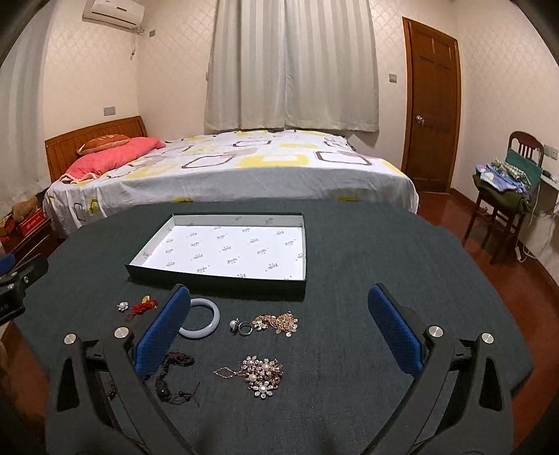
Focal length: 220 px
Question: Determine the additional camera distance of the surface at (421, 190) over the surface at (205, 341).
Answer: 1.85 meters.

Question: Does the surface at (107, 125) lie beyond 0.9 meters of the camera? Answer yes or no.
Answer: Yes.

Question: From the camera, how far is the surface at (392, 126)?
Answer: 1.80 meters.

